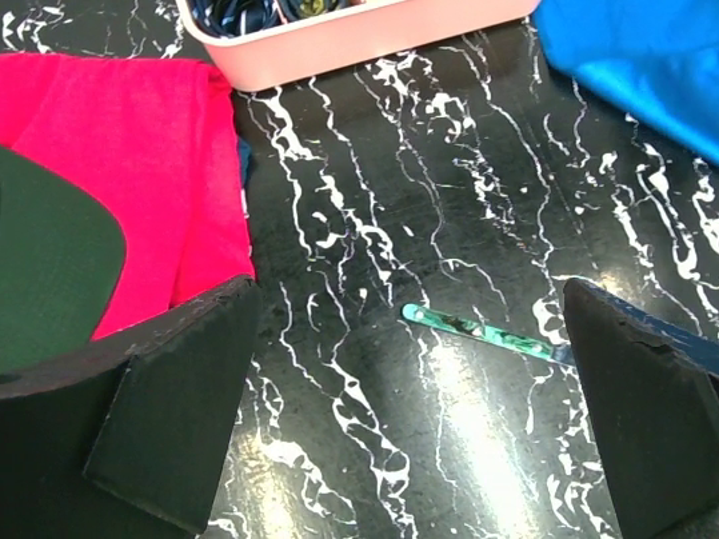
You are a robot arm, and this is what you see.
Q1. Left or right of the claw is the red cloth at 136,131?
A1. left

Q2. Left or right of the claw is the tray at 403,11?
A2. left

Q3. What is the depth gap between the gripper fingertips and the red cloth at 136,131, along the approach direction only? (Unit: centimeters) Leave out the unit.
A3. 20.4

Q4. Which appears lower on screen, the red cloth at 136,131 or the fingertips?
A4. the fingertips

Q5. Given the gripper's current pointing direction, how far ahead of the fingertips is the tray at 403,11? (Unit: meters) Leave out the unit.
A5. 0.286

